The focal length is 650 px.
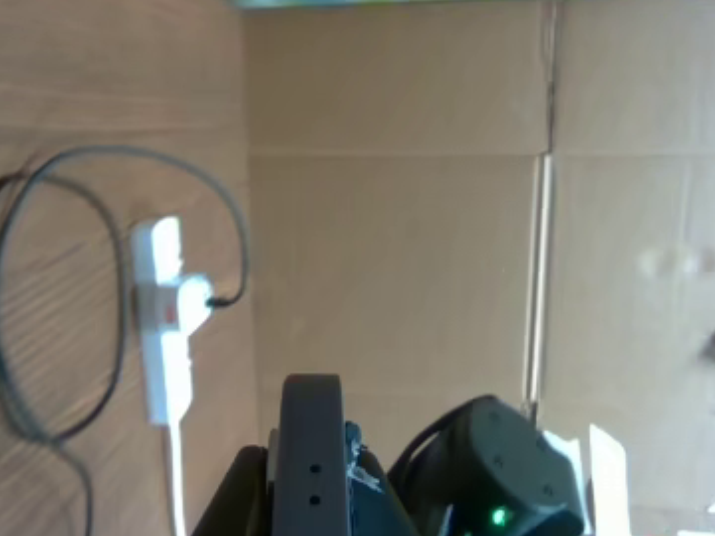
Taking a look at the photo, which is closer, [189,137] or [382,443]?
[189,137]

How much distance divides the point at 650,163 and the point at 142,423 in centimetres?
73.6

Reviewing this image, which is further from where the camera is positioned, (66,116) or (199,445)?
(199,445)

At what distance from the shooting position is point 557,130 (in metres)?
0.910

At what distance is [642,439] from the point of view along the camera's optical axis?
1007mm

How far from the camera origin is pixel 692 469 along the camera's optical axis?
1009 mm

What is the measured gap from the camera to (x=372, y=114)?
0.934 meters

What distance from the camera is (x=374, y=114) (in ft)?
3.062

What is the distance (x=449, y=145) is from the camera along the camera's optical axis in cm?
93.2

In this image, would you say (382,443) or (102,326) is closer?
(102,326)

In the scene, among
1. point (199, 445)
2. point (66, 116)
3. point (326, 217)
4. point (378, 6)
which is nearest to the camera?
point (66, 116)

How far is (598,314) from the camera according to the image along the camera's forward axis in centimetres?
96.7

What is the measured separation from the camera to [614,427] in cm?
100.7

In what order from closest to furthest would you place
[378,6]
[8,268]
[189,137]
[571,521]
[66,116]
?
[571,521] < [8,268] < [66,116] < [189,137] < [378,6]

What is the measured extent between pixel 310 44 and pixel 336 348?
464mm

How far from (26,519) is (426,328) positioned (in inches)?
26.02

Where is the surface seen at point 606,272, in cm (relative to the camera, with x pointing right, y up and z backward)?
(35.6, -0.6, -95.1)

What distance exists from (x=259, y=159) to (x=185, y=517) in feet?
1.672

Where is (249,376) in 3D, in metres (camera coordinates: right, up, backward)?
(-0.171, -0.169, -1.009)

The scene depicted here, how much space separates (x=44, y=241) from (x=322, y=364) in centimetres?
63.3

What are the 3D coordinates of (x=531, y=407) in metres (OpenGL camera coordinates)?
(0.265, -0.214, -1.017)

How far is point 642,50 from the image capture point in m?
0.873

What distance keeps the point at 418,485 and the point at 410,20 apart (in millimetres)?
743
